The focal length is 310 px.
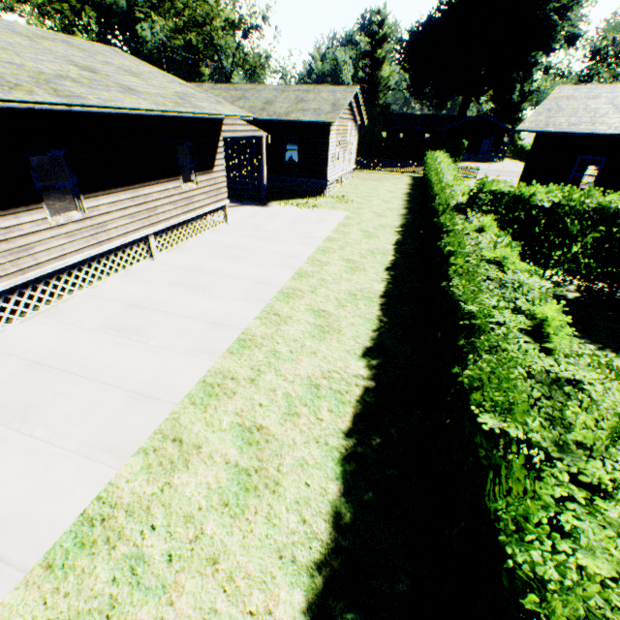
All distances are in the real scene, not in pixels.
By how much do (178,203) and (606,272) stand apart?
1401 cm

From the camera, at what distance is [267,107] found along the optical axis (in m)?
20.5

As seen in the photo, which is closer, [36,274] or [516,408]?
[516,408]

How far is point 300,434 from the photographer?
5051 mm

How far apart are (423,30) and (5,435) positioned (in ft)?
241

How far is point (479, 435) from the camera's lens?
3.20 meters

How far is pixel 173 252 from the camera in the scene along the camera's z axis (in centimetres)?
1162

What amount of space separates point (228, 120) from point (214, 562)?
15.1 m

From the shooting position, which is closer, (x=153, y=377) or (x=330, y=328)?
(x=153, y=377)

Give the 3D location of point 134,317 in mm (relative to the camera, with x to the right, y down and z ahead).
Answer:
(-4413, 182, 7781)

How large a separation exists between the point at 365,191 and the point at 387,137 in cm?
4342

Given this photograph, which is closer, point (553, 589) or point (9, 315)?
point (553, 589)

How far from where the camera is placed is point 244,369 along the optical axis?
6.32m

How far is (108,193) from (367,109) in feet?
240

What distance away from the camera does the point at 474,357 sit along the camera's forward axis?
3.76m

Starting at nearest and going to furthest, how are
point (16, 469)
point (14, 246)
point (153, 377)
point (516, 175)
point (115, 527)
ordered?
point (115, 527), point (16, 469), point (153, 377), point (14, 246), point (516, 175)

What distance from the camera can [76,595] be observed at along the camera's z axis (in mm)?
3260

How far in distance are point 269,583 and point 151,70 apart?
1677cm

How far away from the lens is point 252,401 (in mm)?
5605

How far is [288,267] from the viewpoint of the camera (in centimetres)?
1081

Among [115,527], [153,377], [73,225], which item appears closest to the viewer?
[115,527]

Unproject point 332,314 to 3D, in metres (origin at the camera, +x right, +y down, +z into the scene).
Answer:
(0.61, 0.12, 8.29)

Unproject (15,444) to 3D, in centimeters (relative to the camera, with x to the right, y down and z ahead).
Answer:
(-447, 203, 470)
